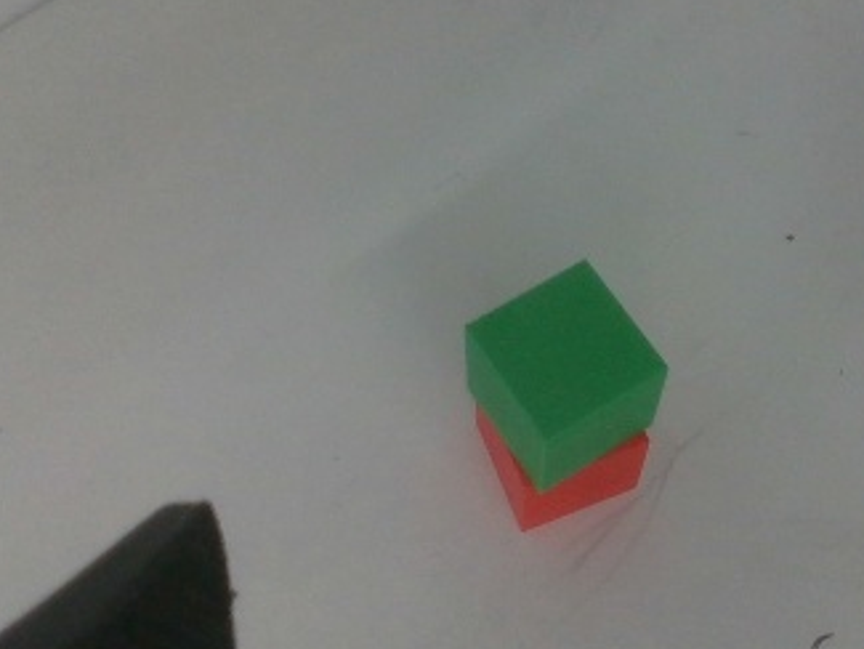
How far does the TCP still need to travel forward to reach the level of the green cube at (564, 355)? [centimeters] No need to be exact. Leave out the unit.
27
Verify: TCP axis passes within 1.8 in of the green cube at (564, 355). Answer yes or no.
no
